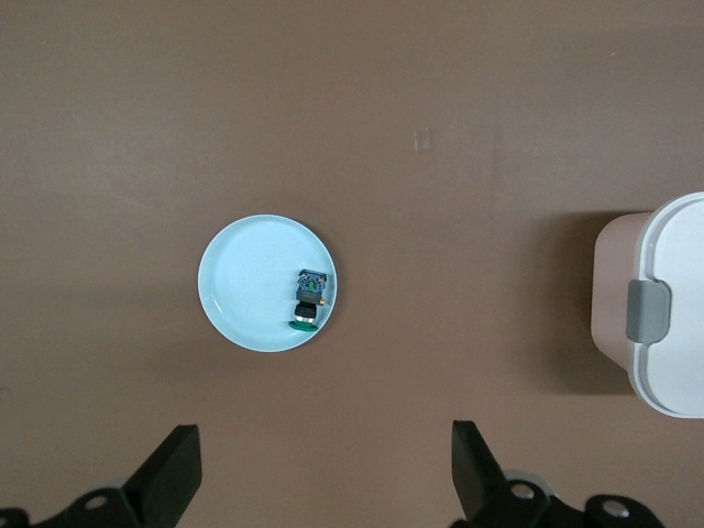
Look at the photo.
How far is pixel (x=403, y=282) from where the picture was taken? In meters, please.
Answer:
0.579
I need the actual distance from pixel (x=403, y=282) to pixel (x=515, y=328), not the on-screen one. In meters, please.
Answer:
0.169
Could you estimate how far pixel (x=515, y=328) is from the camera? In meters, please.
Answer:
0.587
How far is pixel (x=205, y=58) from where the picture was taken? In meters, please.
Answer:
0.543
